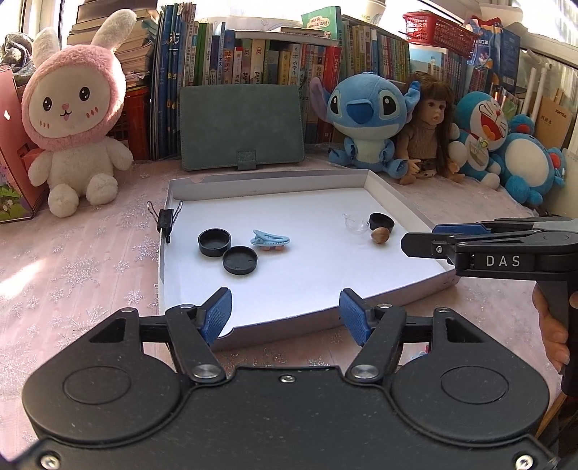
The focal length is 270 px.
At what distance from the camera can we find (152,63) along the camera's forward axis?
356 millimetres

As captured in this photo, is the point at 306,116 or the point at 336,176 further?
the point at 306,116

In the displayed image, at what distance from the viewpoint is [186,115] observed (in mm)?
394

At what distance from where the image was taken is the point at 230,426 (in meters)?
0.04

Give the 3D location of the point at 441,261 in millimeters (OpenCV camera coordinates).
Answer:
(182, 39, 279)

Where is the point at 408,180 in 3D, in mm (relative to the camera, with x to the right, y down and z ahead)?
(227, -90, 469)

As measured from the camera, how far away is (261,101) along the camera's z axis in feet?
1.42

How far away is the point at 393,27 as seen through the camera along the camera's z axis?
0.55 metres

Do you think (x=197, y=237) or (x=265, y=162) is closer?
(x=197, y=237)

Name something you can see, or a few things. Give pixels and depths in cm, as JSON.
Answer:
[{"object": "white tray", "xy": [253, 188], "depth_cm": 36.3}, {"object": "blue clip", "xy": [270, 240], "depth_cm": 27.3}]

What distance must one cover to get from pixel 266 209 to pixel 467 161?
51.7cm

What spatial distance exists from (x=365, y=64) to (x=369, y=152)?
0.812 ft

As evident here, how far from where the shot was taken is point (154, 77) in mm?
372

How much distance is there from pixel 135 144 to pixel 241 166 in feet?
0.65

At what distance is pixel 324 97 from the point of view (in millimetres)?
472

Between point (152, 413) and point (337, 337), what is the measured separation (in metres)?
0.18

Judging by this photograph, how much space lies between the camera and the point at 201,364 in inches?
2.43

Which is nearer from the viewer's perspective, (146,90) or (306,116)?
(146,90)
